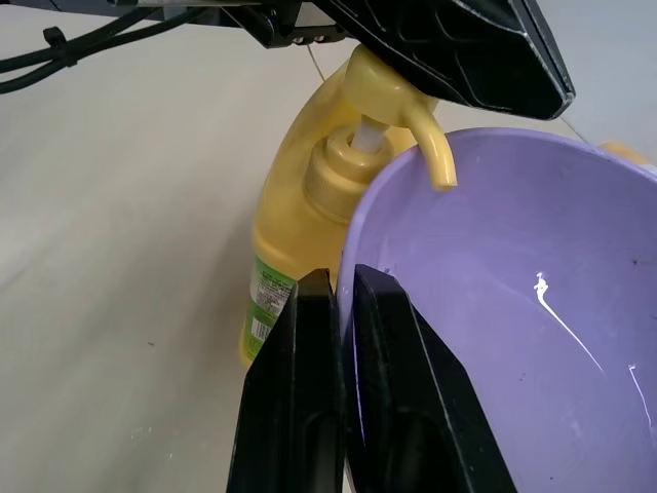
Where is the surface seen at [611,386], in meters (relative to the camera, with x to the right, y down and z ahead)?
(0.094, 0.046, 0.131)

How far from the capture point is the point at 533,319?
0.448 ft

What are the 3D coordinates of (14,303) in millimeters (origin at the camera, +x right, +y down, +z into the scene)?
(-183, 34, 238)

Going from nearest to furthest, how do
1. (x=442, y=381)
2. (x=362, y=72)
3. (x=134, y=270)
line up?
1. (x=442, y=381)
2. (x=362, y=72)
3. (x=134, y=270)

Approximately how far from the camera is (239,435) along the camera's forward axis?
0.060m

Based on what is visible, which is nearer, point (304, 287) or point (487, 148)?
point (304, 287)

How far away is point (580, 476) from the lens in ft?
0.375

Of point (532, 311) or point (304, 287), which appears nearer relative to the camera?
point (304, 287)

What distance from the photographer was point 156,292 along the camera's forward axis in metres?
0.255

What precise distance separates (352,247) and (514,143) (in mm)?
66

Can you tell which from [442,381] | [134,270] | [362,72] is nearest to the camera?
[442,381]

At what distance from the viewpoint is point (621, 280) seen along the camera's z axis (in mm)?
135

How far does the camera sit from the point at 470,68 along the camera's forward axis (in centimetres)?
7.7

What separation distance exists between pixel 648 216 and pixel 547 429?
73 mm

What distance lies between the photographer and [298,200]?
0.448 feet

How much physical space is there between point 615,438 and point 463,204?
8.6 cm

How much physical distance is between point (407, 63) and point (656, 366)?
128 mm

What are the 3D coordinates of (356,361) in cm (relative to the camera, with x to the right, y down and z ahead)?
(0.6, 2.1, 7.5)

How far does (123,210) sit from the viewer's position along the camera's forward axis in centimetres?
29.4

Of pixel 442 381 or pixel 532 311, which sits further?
pixel 532 311

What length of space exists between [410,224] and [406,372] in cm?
6.7

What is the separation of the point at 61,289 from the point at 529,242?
0.259 meters

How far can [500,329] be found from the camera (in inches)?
5.19
